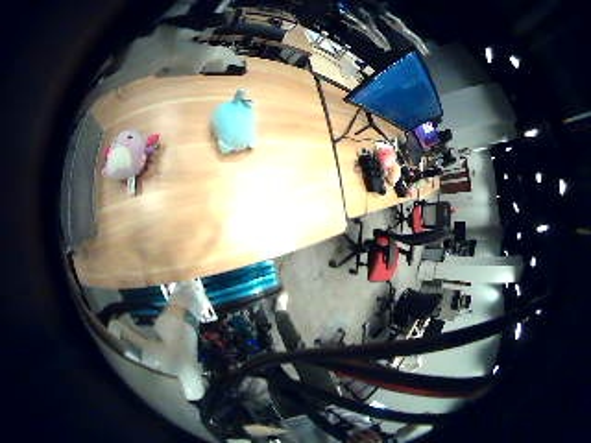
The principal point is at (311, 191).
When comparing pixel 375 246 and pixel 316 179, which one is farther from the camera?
pixel 375 246

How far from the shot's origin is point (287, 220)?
38.4 cm

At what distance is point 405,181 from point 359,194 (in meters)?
0.61

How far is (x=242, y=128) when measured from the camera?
0.27 meters

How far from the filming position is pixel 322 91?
1.932 ft

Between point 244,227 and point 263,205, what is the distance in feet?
0.24

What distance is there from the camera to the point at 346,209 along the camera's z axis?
58.2 centimetres

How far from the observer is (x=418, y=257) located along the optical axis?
2971 mm

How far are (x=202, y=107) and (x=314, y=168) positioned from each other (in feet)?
1.30

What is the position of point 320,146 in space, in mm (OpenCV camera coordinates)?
(42, -199, 476)

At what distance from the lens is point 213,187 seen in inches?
11.39

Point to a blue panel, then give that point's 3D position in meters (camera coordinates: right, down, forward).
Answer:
(398, 89), at (0.392, -0.494, 0.425)

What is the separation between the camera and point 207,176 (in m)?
0.28

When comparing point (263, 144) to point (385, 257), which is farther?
point (385, 257)

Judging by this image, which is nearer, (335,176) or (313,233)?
(313,233)

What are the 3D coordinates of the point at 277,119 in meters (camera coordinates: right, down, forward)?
(-0.099, -0.266, 0.396)

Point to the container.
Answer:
(78, 183)

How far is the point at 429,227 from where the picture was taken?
186.9 centimetres

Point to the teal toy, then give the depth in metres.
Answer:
(233, 122), 0.246 metres

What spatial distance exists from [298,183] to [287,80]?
43.0 centimetres
